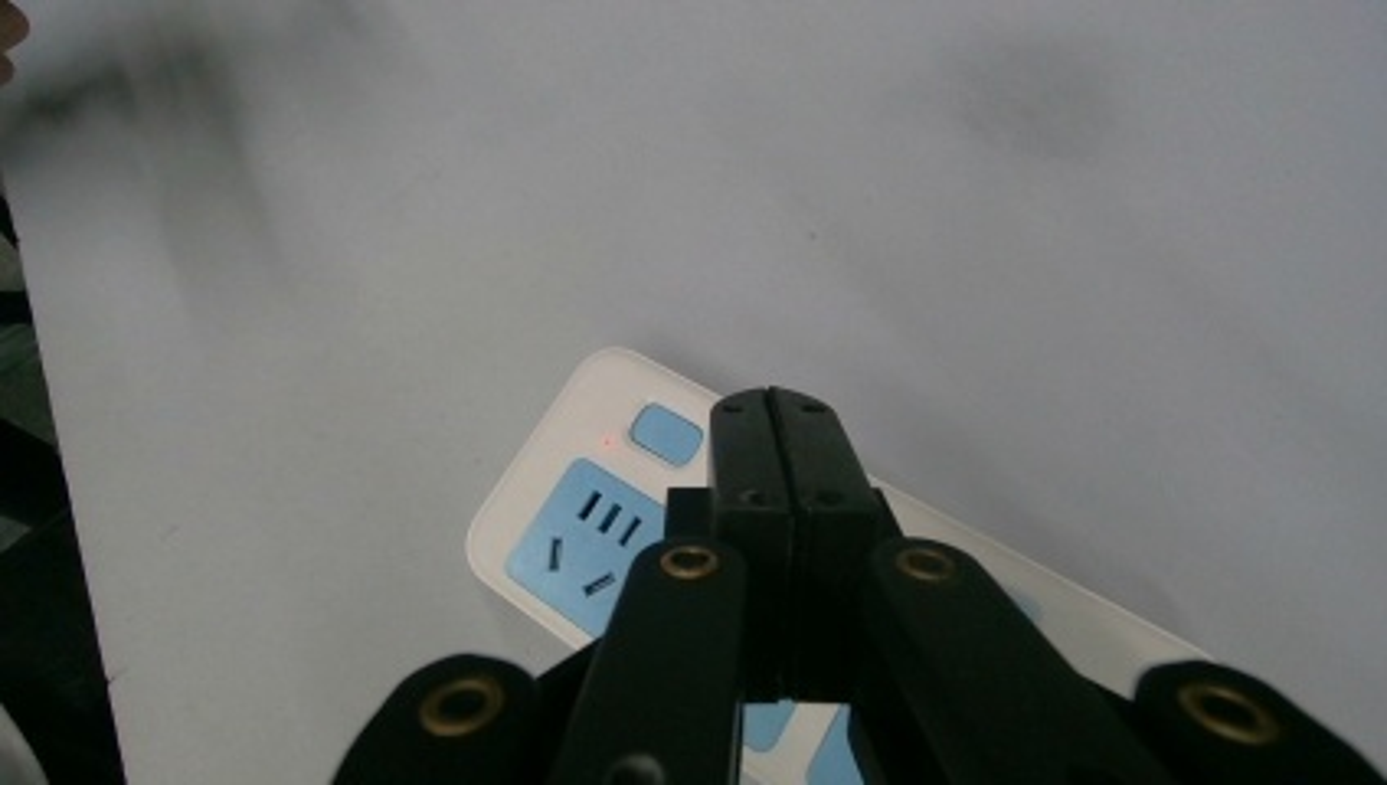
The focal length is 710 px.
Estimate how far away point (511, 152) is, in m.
0.27
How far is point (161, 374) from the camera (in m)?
0.26
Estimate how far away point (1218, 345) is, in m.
0.19
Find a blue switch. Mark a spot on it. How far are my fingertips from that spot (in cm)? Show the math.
Where the fingertips would meet: at (748, 433), depth ≈ 11.2 cm
Blue switch: at (665, 433), depth ≈ 18.1 cm
Forward = object depth - fingertip depth = 18.1 - 11.2 = 6.9 cm
Right of the fingertips ≈ -1.6 cm
Down from the fingertips ≈ 0.4 cm
Straight-line distance = sqrt(forward^2 + right^2 + down^2) = sqrt(6.9^2 + (-1.6)^2 + 0.4^2) = 7.1 cm
